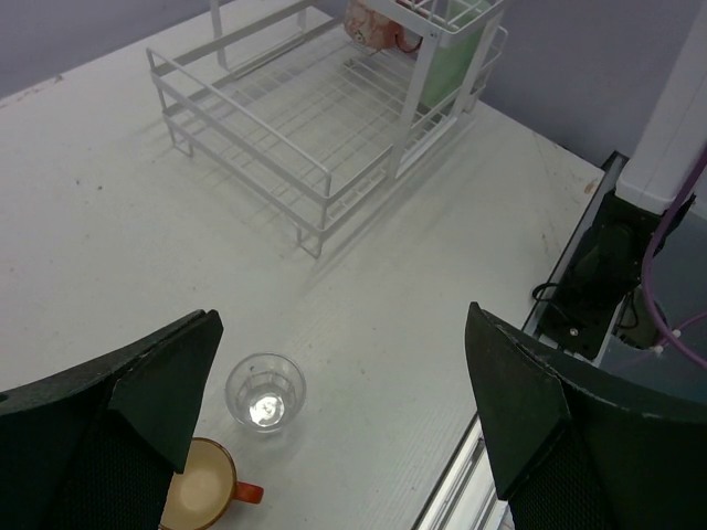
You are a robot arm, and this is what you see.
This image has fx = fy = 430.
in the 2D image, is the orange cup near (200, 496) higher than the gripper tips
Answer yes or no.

No

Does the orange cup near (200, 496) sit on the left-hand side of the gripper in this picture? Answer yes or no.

Yes

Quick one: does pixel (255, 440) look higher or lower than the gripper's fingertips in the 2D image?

Lower

